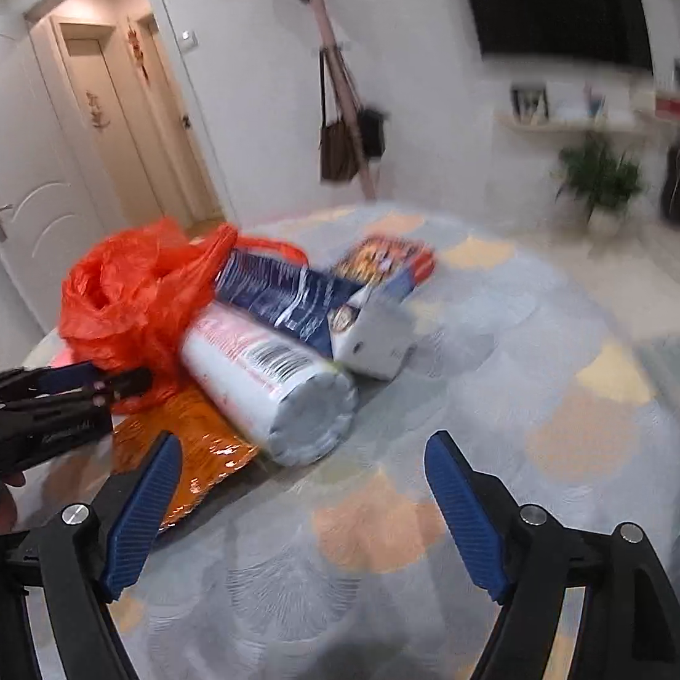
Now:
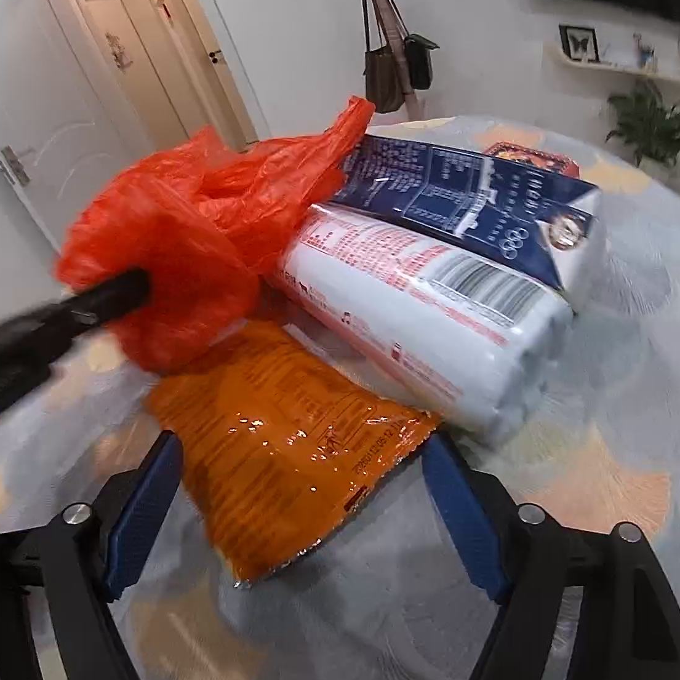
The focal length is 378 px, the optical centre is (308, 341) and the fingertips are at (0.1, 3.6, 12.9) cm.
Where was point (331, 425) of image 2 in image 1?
[193, 452]
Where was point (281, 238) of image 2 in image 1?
[172, 326]
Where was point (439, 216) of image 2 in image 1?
[268, 312]
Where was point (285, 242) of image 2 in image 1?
[181, 327]
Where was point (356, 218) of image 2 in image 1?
[226, 312]
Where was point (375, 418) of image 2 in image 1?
[219, 447]
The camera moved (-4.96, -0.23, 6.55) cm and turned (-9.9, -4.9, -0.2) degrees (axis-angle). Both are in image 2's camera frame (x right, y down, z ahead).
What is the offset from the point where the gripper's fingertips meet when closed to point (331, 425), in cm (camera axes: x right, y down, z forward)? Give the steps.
In image 1: (193, 452)
Lens distortion: too large to triangulate
Estimated depth ≈ 11.8 cm
Right of the camera = (x - centre x) * depth / focal length = (331 - 308) * 11.8 / 378 = 0.7 cm
Down from the camera = (y - centre y) * depth / focal length = (425 - 341) * 11.8 / 378 = 2.6 cm
Offset = (right, down, depth) - fingertips = (0.7, 2.6, 11.8) - (0.1, 3.6, 12.9) = (0.6, -1.0, -1.1) cm
Between the fingers? maybe
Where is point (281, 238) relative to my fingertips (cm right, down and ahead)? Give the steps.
In image 1: (172, 326)
Lens distortion: too large to triangulate
Estimated depth ≈ 15.0 cm
Right of the camera = (x - centre x) * depth / focal length = (281 - 308) * 15.0 / 378 = -1.1 cm
Down from the camera = (y - centre y) * depth / focal length = (238 - 341) * 15.0 / 378 = -4.1 cm
Offset = (right, down, depth) - fingertips = (-1.1, -4.1, 15.0) - (0.1, 3.6, 12.9) = (-1.2, -7.7, 2.1) cm
Between the fingers? no
